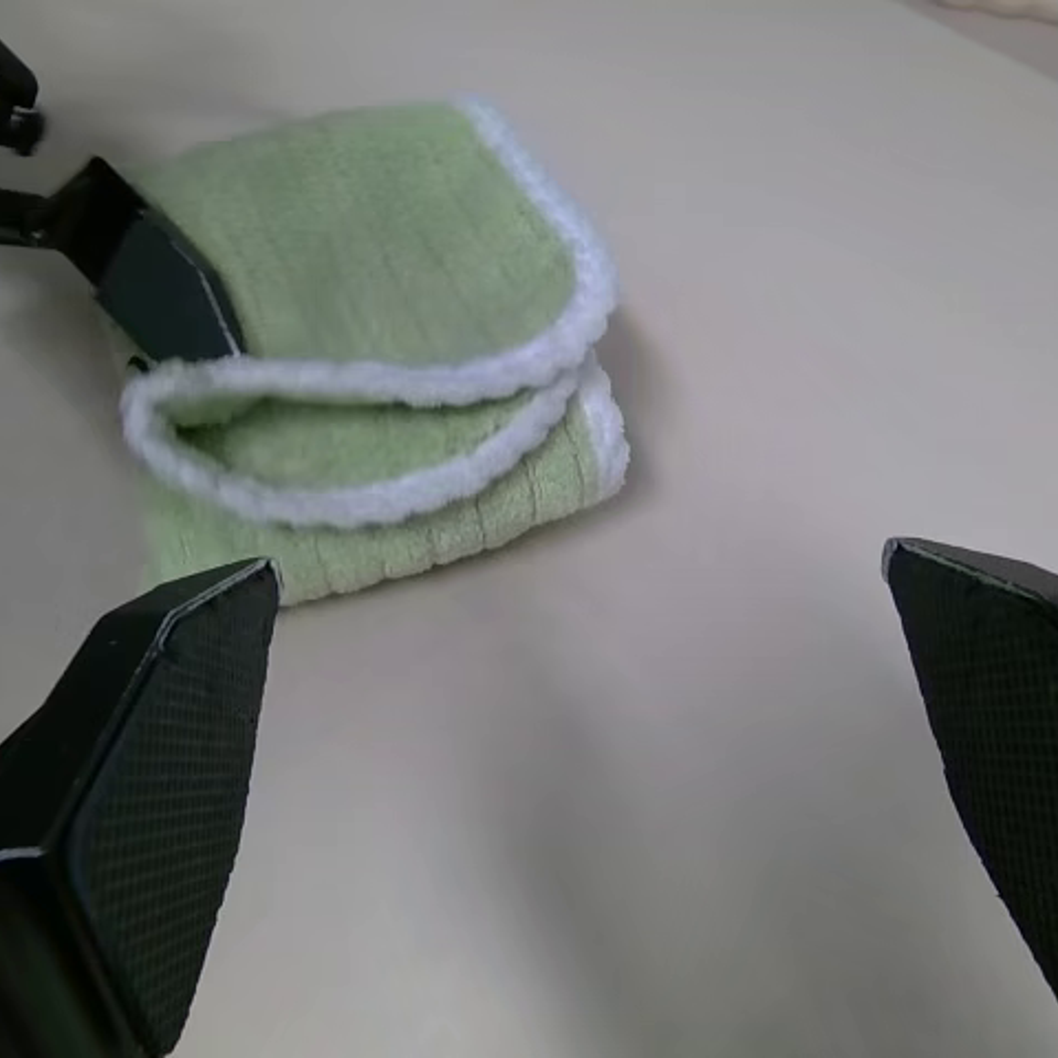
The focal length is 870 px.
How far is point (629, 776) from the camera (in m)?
0.182
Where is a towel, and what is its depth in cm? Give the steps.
Location: (413, 408)
Edge pixels: (123, 394), (612, 301)
Size in the image = √((612 − 123)² + (394 − 301)²) = 498 px
Actual size ≈ 11.7 cm
Distance = focal length × actual size ÷ size in the image = 870 × 11.7 ÷ 498 = 20.4 cm
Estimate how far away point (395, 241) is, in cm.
23.3
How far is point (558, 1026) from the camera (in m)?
0.157
